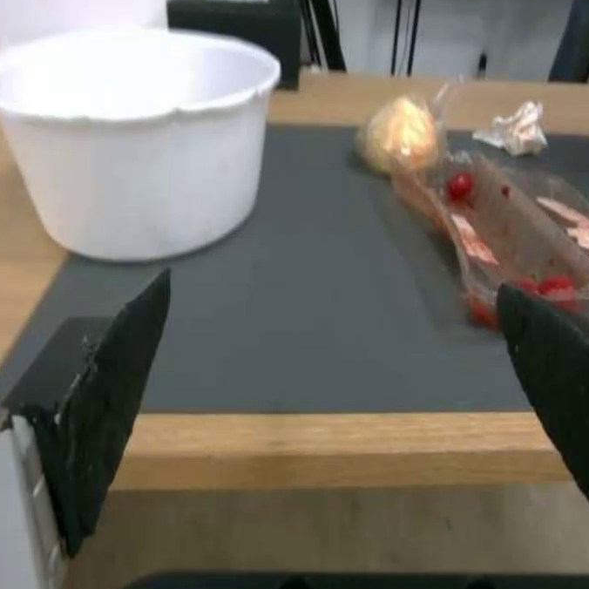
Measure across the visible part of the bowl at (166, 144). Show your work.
Actual size ≈ 18.0 cm
Endpoints: (8, 144), (263, 144)
Size in the image = 263 - 8 = 255 px
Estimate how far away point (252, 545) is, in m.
1.035
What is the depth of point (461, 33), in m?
2.929
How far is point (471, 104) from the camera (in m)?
0.662
